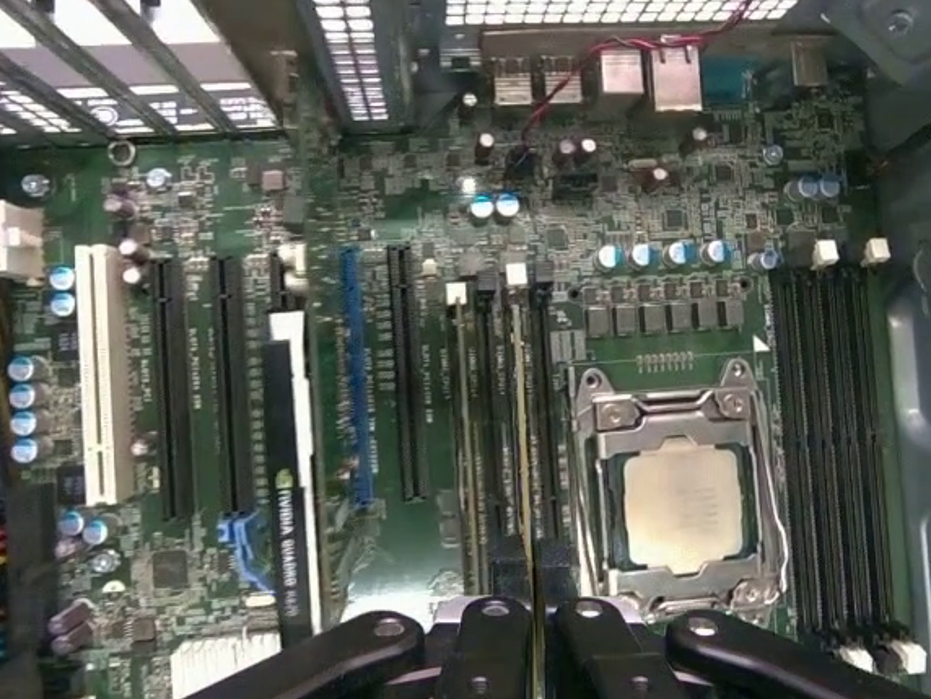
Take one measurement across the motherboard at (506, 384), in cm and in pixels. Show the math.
Actual size ≈ 31.6 cm
Edges: (11, 420), (885, 357)
Size in pixels = √((885 - 11)² + (420 - 357)²) = 876 px
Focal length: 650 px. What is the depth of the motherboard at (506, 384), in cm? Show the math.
Distance from the camera = focal length × actual size / size in pixels = 650 × 31.6 / 876 = 23.4 cm
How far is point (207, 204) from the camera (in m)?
0.230
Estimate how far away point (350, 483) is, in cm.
19.8
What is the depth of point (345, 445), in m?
0.194
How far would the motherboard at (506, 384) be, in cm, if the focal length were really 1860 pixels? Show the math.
Distance from the camera = focal length × actual size / size in pixels = 1860 × 31.6 / 876 = 67.1 cm
